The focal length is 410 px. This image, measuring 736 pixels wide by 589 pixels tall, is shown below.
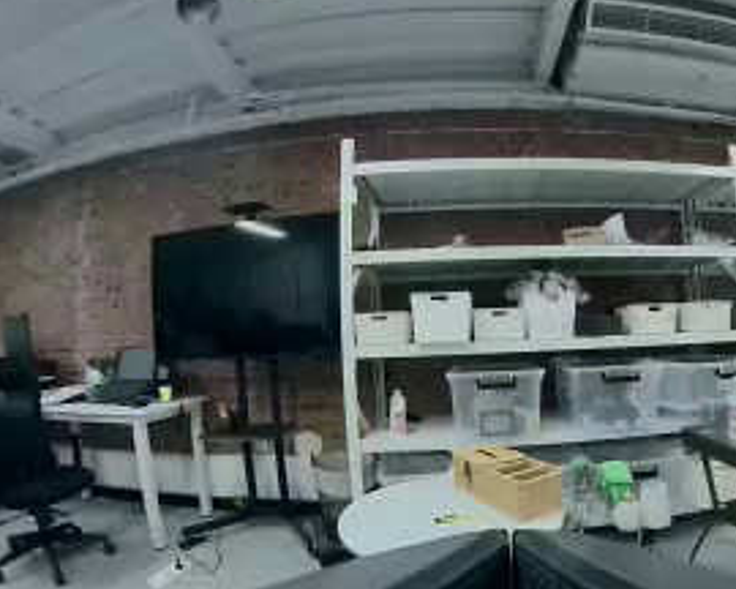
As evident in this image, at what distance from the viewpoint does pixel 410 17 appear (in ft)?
7.582

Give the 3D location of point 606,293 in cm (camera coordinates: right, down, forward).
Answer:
(143.3, -3.1, 220.9)

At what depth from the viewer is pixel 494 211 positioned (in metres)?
2.452

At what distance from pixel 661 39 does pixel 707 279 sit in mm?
1518

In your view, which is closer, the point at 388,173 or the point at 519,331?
the point at 519,331

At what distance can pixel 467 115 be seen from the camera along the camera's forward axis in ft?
8.542

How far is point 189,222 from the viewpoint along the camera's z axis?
3.018m

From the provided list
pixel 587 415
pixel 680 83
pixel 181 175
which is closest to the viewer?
pixel 587 415

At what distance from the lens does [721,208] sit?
80.05 inches

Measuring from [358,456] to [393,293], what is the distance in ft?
3.474

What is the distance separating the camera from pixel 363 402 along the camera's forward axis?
253.1cm

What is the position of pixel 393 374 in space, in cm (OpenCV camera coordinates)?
(14.7, 49.1, 251.9)

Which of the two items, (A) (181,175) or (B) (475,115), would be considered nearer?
(B) (475,115)

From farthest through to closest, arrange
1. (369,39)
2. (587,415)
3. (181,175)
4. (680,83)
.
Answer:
(181,175) > (369,39) > (680,83) > (587,415)

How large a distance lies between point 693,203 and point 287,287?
8.276ft

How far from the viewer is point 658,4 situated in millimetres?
1727

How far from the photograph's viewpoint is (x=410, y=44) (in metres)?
2.572

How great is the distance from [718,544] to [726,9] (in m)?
3.050

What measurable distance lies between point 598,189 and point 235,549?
2848 millimetres

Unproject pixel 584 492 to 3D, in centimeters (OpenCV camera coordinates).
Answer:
(92.3, 89.8, 152.0)

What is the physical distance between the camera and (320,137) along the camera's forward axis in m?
2.842

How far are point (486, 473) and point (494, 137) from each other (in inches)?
90.15
